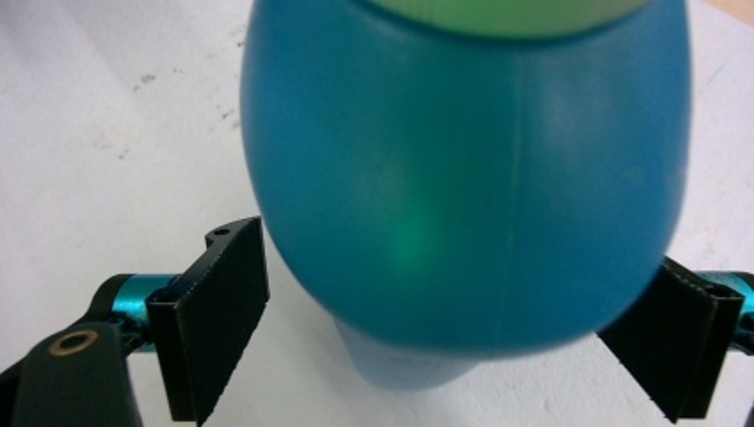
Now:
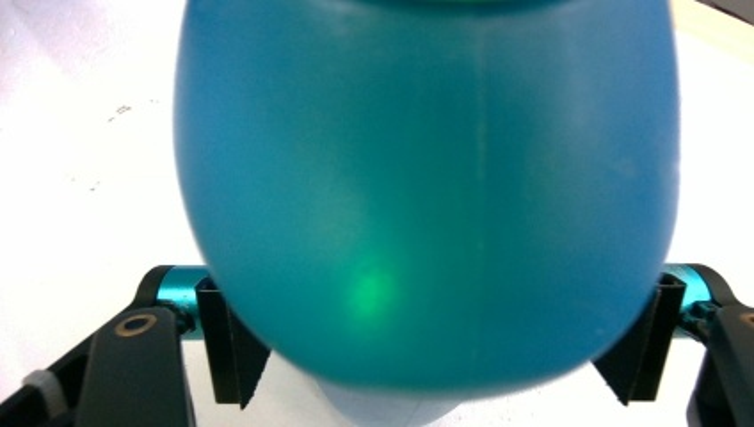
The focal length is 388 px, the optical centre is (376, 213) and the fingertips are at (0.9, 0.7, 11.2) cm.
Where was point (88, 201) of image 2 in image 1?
[108, 171]
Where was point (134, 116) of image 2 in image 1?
[158, 86]
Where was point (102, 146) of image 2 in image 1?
[128, 115]
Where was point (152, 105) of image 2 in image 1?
[175, 75]
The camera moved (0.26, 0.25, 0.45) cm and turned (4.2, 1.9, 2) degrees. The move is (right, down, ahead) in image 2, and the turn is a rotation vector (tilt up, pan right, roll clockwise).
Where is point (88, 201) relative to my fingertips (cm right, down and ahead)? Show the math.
In image 1: (108, 171)
Lens distortion: small
With the camera's turn undone = (108, 171) rotated by (-4.2, -1.9, -2) degrees = (89, 209)
Shift in y = 209 − 201 = 8 px, too small to triangulate
Depth by eye ≈ 21.5 cm
Right of the camera ≈ -16.2 cm
Down from the camera ≈ -0.6 cm
Offset = (right, down, depth) − fingertips = (-16.2, -0.6, 21.5) − (0.9, 0.7, 11.2) = (-17.1, -1.3, 10.3) cm
Is that point where the fingertips would close? no
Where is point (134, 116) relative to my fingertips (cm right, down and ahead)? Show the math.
In image 1: (158, 86)
Lens distortion: small
With the camera's turn undone = (158, 86) rotated by (-4.2, -1.9, -2) degrees = (142, 122)
Shift in x = 142 − 134 = 8 px, too small to triangulate
Depth by eye ≈ 24.7 cm
Right of the camera ≈ -15.6 cm
Down from the camera ≈ -6.2 cm
Offset = (right, down, depth) − fingertips = (-15.6, -6.2, 24.7) − (0.9, 0.7, 11.2) = (-16.5, -6.9, 13.5) cm
Is that point where the fingertips would close? no
